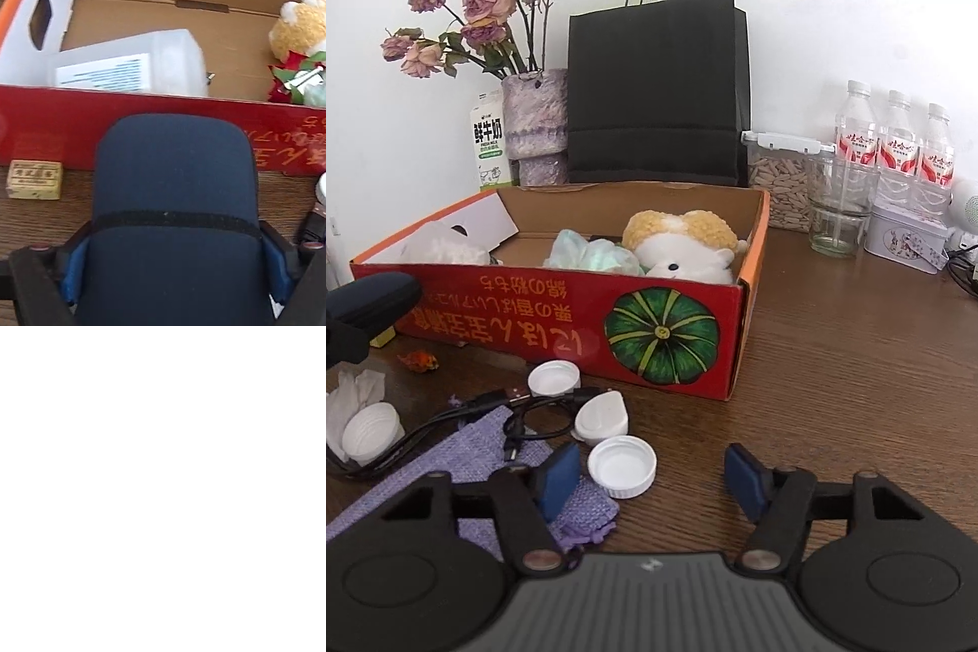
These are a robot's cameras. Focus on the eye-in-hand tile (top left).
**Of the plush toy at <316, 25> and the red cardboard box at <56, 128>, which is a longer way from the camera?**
The plush toy sits farther back.

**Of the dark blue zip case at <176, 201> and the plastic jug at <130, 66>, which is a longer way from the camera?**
The plastic jug sits farther back.

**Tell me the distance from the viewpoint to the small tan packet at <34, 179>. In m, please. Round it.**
Roughly 0.21 m.

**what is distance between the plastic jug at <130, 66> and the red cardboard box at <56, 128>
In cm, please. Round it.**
It comes to 5 cm.

